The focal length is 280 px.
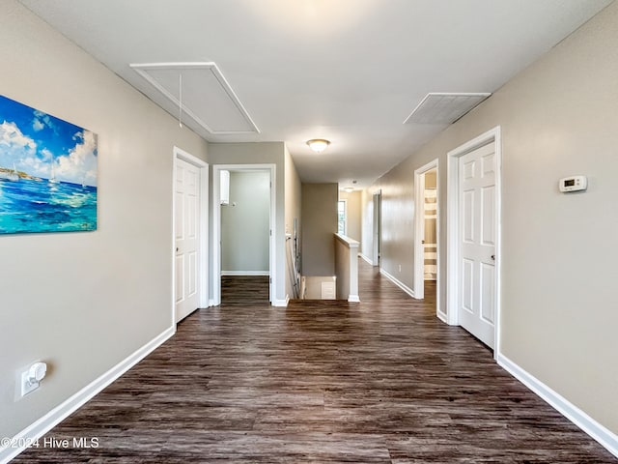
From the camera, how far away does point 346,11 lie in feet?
5.16

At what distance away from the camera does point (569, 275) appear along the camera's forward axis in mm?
1817

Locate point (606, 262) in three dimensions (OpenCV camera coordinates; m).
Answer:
(1.67, 0.17, 1.58)

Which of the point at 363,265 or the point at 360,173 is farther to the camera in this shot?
the point at 363,265

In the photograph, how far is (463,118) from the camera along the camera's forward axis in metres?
3.12

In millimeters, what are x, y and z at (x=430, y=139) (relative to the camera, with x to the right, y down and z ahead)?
(1723, -1311, 4012)

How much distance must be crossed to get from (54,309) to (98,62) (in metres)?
1.75

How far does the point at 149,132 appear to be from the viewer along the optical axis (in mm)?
2711

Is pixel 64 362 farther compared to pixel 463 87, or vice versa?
pixel 463 87

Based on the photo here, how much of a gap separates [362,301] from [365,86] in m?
3.22

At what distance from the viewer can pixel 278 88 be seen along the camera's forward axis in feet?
8.11

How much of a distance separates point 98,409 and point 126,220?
1.39 metres

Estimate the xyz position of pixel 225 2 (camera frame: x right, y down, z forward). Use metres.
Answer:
(-0.45, -1.24, 1.52)

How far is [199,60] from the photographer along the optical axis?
207 cm

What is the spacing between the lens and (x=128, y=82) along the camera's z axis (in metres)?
2.39

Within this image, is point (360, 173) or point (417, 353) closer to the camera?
point (417, 353)

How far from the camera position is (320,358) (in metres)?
2.61

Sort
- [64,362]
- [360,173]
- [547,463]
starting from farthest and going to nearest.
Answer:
[360,173]
[64,362]
[547,463]

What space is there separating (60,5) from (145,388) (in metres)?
2.50

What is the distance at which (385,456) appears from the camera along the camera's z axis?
1.51 meters

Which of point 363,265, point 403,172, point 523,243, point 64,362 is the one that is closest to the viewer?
point 64,362

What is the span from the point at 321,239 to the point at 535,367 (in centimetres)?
690

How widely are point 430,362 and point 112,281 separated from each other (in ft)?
9.13
